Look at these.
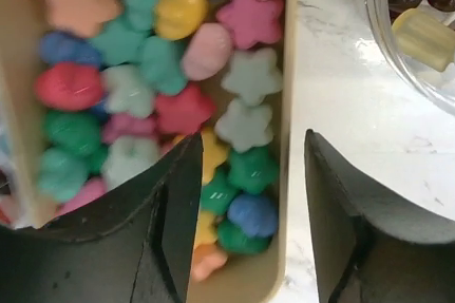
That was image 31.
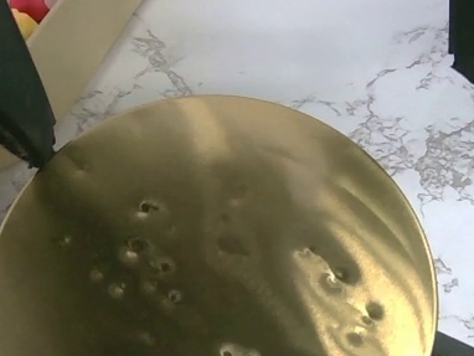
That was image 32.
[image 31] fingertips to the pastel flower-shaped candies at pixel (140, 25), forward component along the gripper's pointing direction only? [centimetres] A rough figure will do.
The remaining forward travel before the fingers are even with the pastel flower-shaped candies at pixel (140, 25) is 3 centimetres.
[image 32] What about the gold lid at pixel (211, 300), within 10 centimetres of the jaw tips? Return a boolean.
True
